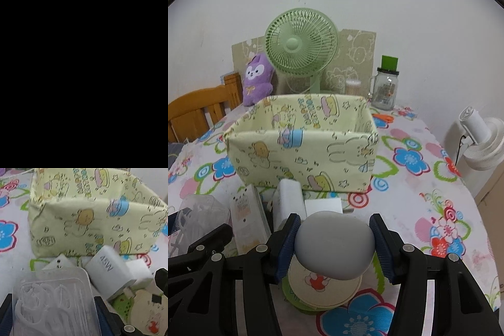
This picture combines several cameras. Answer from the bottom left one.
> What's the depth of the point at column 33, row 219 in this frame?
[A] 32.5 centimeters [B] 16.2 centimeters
B
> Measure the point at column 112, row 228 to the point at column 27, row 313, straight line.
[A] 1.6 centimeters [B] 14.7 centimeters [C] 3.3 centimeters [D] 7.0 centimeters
B
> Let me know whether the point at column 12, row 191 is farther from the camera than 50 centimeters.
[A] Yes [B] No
B
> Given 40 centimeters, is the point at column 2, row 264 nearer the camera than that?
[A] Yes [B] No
A
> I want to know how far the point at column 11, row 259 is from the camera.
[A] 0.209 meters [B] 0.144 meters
A
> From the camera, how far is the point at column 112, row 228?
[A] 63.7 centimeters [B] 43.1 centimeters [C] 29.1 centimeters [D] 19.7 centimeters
D
